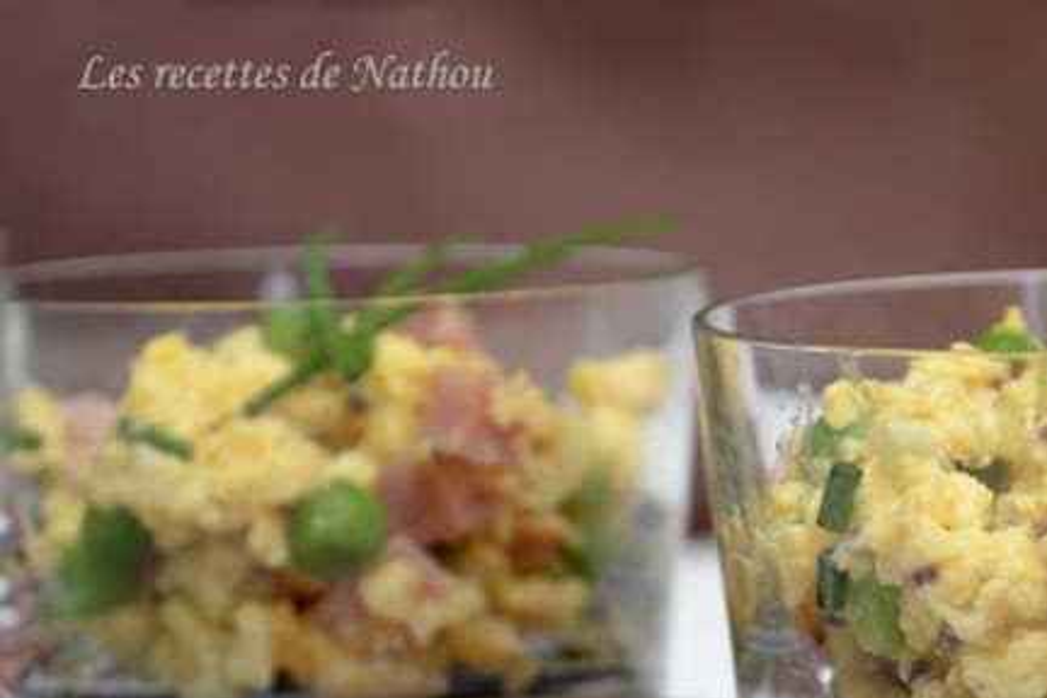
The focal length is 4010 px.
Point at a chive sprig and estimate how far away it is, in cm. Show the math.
Location: (393, 301)
Edges: (243, 408), (655, 219)
Apparent span = sqrt((655 - 243)**2 + (408 - 219)**2) = 453 px
True span ~ 4.7 cm
Distance = focal length * true span / apparent span = 4010 * 4.7 / 453 = 41.6 cm
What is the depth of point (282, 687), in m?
0.422
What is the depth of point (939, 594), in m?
0.342
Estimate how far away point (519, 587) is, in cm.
42.7
